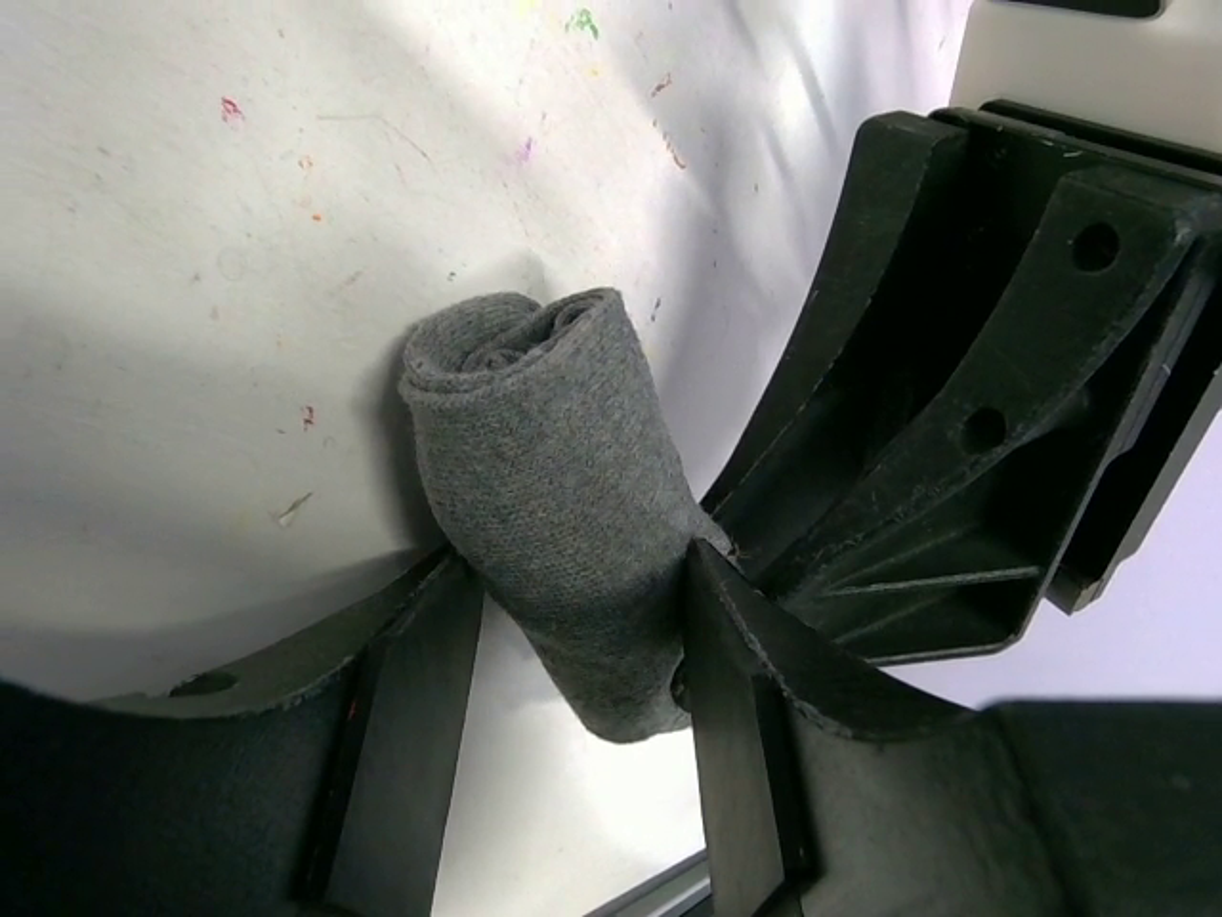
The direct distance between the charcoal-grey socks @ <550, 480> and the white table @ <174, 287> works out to 0.057 meters.
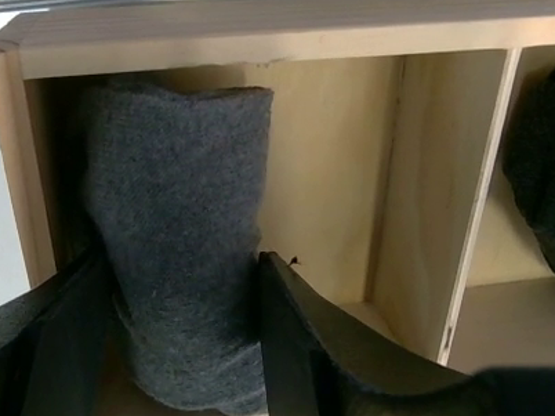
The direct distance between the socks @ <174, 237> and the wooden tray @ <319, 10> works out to 0.065 meters.
